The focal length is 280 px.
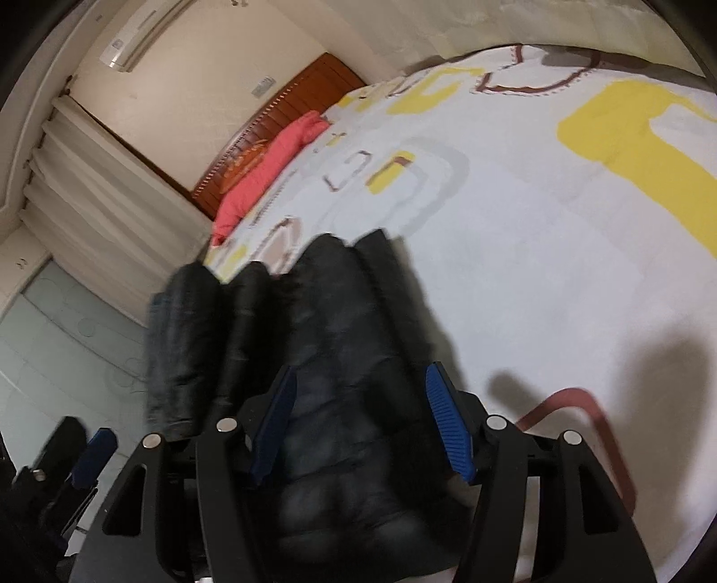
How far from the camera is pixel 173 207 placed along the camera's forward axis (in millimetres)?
1474

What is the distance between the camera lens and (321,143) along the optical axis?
884mm

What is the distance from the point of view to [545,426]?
0.10 metres

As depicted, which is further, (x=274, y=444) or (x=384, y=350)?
(x=384, y=350)

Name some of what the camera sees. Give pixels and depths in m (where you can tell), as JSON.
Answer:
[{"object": "bedspread", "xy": [559, 268], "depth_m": 0.127}, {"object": "jacket", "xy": [340, 323], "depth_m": 0.190}, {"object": "air conditioner", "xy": [134, 38]}]

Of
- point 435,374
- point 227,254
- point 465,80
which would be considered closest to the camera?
point 435,374

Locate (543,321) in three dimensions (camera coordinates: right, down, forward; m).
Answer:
(0.095, 0.010, 0.123)

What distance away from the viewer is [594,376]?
9.0cm

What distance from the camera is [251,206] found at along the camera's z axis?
3.926 feet

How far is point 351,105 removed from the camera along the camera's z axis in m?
1.10

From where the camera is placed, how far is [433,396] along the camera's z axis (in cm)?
10.5

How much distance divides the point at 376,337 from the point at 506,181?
0.16 m

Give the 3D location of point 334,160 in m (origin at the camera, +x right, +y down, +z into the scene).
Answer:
(-0.065, -0.327, 0.575)

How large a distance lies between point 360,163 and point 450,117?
181 millimetres

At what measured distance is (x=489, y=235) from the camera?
0.18m

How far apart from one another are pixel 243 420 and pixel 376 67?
1432 mm

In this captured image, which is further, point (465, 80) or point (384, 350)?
point (465, 80)

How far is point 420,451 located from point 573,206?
0.577ft
